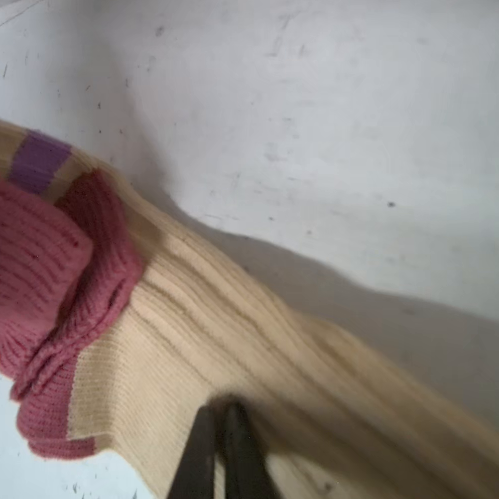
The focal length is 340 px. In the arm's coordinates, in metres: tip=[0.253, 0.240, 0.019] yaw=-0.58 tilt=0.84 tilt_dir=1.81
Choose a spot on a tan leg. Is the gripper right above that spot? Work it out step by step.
Tan leg: pixel (261, 330)
Spot straight below the gripper: (232, 411)
Error right in the picture ≈ 0.015 m
Error up in the picture ≈ 0.025 m
Picture right, in the arm's axes = (cos(yaw), sin(yaw)) = (cos(-0.58), sin(-0.58)) = (0.836, -0.548)
Picture up, in the arm's axes = (-sin(yaw), cos(yaw)) = (0.548, 0.836)
Move = error right × picture right + error up × picture up = 0.015 × (0.836, -0.548) + 0.025 × (0.548, 0.836) = (0.026, 0.013) m
New position = tip + move = (0.253, 0.240) + (0.026, 0.013) = (0.279, 0.253) m
Length of the move = √(0.026² + 0.013²) = 0.029 m
Lined up (within 0.02 m)? 0.029 ≥ 0.02, so no
